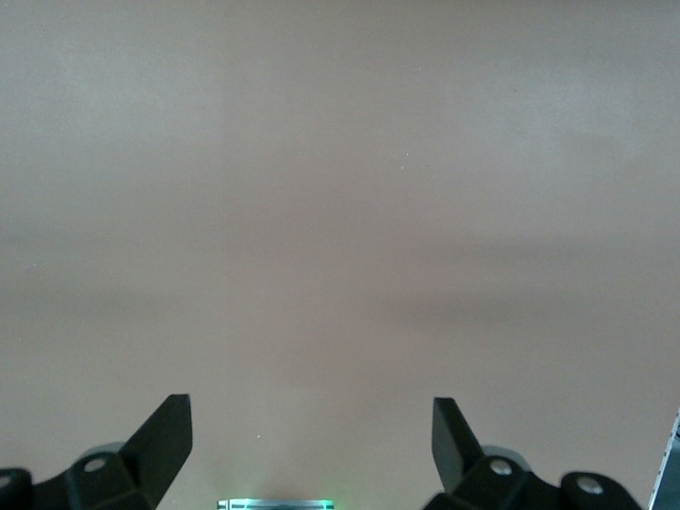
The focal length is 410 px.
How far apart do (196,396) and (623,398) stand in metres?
0.700

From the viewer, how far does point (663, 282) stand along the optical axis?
0.631 meters

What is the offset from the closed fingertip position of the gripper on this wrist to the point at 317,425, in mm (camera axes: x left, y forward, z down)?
(30, 498, 213)

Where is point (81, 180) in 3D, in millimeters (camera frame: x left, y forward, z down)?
(349, 544, -102)

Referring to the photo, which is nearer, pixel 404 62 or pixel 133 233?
pixel 404 62

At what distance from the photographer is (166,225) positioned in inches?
22.26

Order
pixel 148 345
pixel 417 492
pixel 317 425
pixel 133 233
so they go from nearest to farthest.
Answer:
pixel 133 233 → pixel 148 345 → pixel 317 425 → pixel 417 492

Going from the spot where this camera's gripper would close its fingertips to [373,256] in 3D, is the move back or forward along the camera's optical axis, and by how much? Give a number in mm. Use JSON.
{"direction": "forward", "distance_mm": 430}

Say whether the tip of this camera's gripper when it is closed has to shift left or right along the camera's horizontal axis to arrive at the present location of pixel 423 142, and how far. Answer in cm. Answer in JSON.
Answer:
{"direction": "right", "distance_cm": 12.0}

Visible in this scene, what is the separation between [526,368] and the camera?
0.656m

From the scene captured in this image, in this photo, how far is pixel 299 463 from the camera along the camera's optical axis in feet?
2.229

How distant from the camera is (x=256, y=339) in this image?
0.617 m

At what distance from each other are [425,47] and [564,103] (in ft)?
0.677

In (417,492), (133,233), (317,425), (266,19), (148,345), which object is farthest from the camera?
(417,492)

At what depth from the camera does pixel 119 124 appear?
0.529 metres

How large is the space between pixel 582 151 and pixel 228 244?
51.4cm

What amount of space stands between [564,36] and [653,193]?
0.263m

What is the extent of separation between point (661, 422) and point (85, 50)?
1.039 m

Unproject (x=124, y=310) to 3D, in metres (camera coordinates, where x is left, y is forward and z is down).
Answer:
(0.317, 0.594, 0.079)

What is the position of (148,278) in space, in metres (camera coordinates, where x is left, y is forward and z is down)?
(0.277, 0.584, 0.032)

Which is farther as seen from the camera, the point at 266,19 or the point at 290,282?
the point at 290,282

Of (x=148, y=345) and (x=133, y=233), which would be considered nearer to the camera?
(x=133, y=233)

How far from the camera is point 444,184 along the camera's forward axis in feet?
1.881

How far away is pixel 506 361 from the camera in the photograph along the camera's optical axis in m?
0.651

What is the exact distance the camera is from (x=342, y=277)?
23.61 inches

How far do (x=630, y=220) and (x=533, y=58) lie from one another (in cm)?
27.8

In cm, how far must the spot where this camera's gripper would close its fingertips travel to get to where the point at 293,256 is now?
43.2
